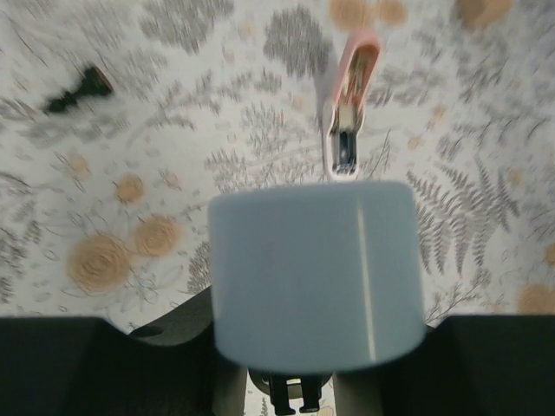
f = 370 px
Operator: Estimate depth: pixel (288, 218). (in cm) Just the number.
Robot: 6.8
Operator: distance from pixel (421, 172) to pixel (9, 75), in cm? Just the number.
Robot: 32.2
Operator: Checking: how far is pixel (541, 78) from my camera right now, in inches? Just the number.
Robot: 14.1
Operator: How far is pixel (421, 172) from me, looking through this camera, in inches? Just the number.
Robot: 12.6
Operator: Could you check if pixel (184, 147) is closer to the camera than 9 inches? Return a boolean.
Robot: false
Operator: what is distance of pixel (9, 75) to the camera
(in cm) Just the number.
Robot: 26.8
